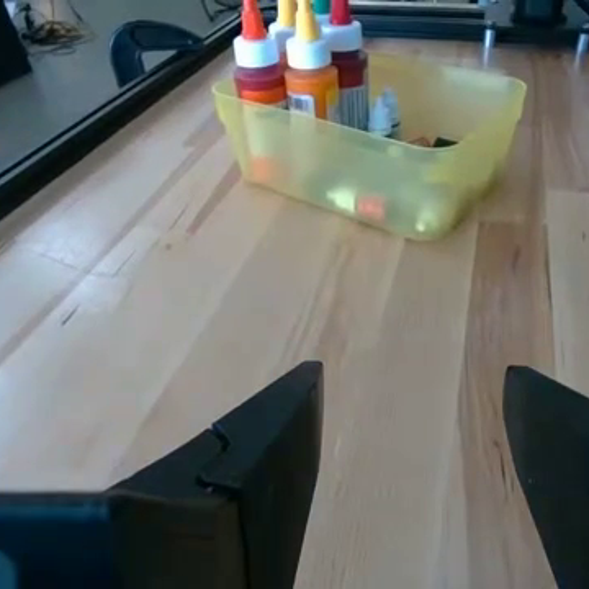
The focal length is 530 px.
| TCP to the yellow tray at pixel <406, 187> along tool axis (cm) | 22.0 |
